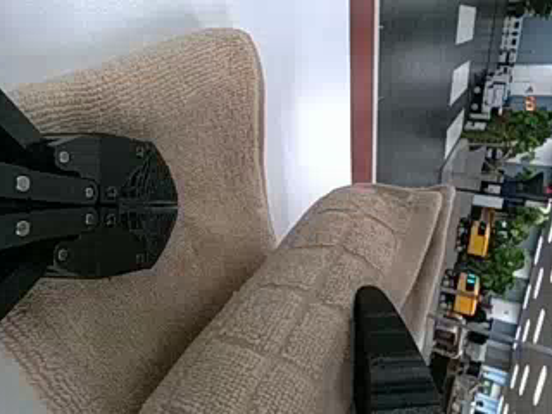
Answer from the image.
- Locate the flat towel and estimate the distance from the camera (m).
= (204,104), 0.22 m
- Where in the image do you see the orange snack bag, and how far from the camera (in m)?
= Orange snack bag not visible
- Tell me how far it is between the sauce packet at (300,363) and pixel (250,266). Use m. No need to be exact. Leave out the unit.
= Not in frame
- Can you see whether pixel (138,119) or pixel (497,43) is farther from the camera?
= pixel (497,43)
